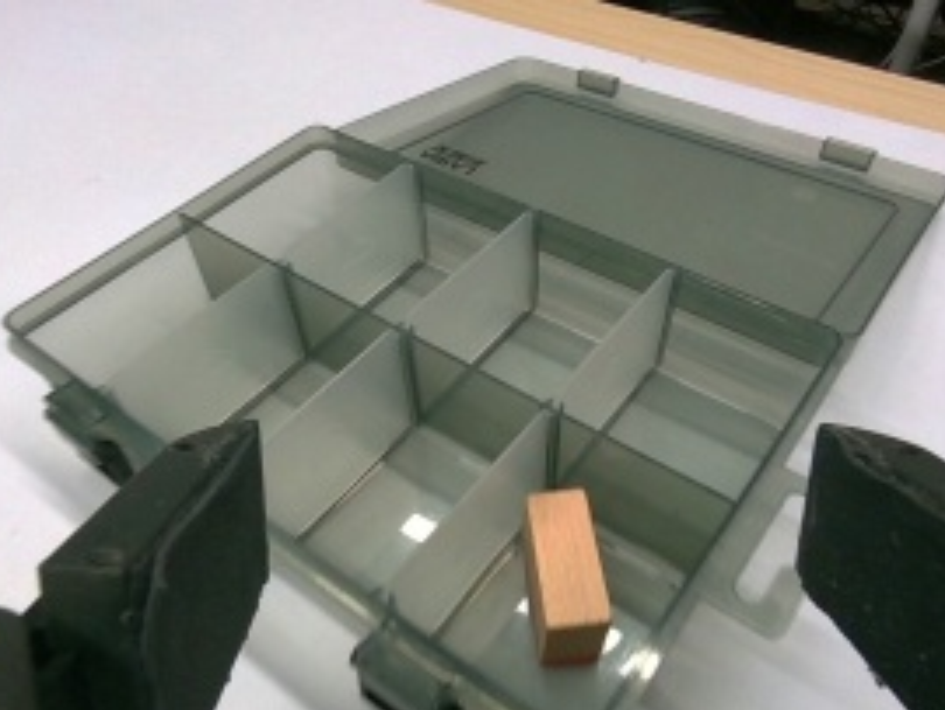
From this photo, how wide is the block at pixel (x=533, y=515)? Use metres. 0.017 metres.
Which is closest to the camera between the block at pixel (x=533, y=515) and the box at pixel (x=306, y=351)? The block.
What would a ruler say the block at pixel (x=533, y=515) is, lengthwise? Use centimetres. 4.1 centimetres.
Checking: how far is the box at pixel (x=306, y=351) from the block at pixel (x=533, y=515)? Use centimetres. 10.7 centimetres.
